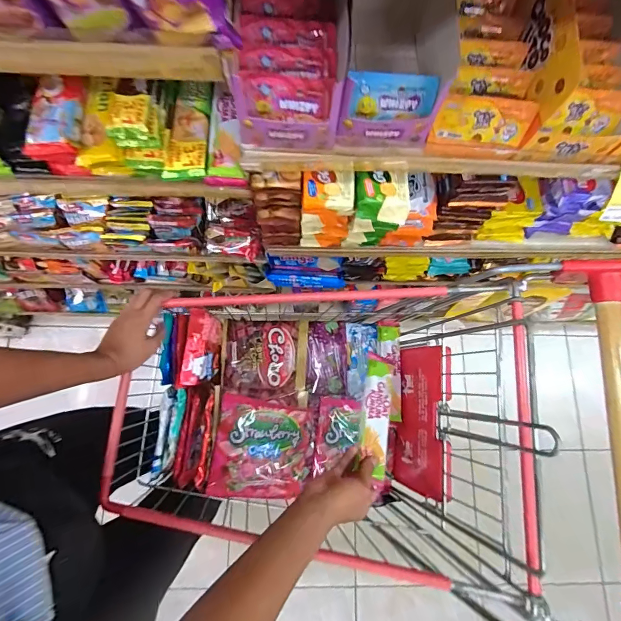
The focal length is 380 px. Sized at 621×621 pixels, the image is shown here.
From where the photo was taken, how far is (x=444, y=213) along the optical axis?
0.589m

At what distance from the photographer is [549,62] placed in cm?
38.1

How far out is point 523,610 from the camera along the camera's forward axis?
453mm

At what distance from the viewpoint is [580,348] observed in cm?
143.4

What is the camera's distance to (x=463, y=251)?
2.304 feet

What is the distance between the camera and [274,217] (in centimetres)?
57.9

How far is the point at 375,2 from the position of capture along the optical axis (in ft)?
1.597

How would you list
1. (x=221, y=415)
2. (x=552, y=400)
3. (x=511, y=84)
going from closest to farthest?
(x=511, y=84) < (x=221, y=415) < (x=552, y=400)

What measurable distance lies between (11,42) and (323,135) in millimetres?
285

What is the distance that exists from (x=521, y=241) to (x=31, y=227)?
923 millimetres

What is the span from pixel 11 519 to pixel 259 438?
0.382m

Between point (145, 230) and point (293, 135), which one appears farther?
point (145, 230)

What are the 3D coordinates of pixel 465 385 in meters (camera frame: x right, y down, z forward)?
(0.540, 0.256, 1.306)

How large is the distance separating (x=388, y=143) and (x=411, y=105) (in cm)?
4.7

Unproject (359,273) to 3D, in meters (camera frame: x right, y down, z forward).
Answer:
(0.115, -0.088, 0.870)

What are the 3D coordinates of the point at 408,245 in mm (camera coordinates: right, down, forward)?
(184, -121, 693)

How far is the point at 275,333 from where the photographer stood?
0.779 metres

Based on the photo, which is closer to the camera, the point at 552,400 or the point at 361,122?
the point at 361,122

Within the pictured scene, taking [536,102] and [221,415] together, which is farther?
[221,415]

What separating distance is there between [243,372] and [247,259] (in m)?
0.224

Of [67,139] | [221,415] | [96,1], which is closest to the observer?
[96,1]

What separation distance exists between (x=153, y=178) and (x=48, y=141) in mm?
120

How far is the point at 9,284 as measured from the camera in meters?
1.032
